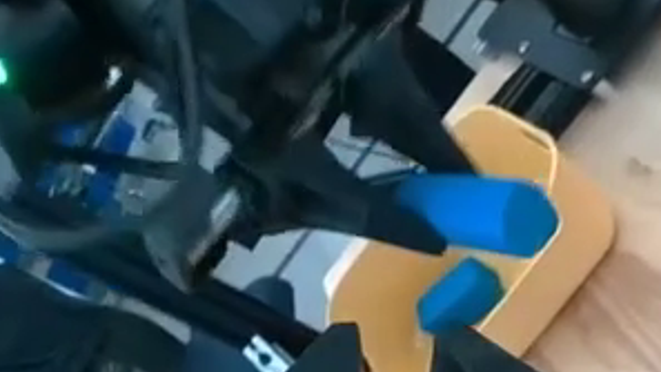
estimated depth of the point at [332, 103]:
320mm
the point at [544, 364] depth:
459mm
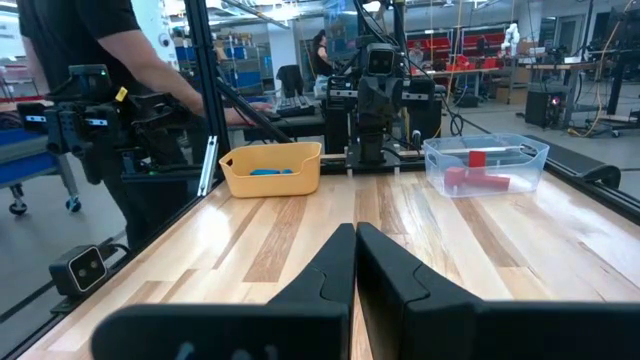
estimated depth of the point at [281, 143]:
770mm
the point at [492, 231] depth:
474mm
